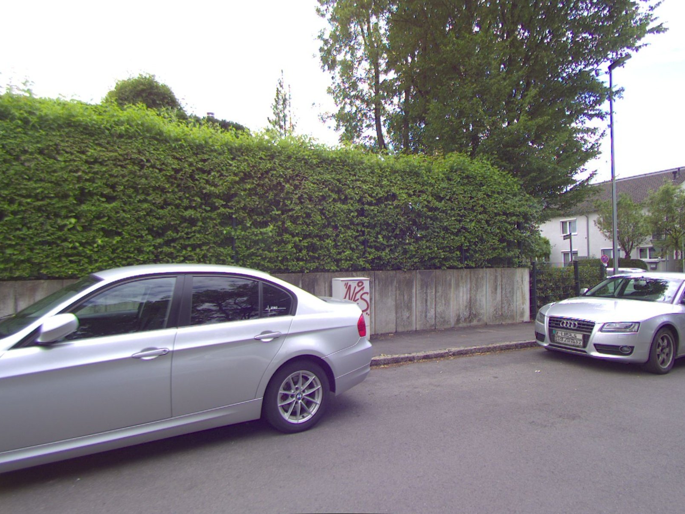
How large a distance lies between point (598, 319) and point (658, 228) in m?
18.2

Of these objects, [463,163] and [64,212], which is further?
[463,163]

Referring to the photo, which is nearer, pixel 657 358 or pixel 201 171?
pixel 657 358

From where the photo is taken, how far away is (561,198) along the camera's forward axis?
1312cm

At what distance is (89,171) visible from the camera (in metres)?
6.15

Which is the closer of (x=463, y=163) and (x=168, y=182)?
(x=168, y=182)

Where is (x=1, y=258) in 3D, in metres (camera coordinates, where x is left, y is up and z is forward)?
(4.39, -0.03, 5.45)

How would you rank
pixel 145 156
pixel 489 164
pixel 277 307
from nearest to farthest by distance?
pixel 277 307 < pixel 145 156 < pixel 489 164

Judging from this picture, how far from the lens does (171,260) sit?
637 cm

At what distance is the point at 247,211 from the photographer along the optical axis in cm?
792

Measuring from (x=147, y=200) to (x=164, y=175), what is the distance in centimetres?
47

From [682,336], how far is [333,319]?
5.71 metres

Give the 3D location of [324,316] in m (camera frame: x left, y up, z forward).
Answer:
(0.17, -0.54, 4.00)

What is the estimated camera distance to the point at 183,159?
21.7 feet

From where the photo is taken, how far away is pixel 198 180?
675 centimetres

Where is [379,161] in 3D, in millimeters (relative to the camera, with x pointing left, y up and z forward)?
(-744, 1863, 8604)

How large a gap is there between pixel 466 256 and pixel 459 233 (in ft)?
2.30

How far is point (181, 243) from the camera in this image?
666 centimetres

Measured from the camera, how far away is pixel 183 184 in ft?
22.1

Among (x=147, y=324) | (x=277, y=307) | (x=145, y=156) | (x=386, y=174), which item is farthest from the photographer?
(x=386, y=174)

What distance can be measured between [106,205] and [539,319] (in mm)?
6800

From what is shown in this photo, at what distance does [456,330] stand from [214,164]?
5460 millimetres

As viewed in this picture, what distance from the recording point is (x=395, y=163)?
28.6 ft
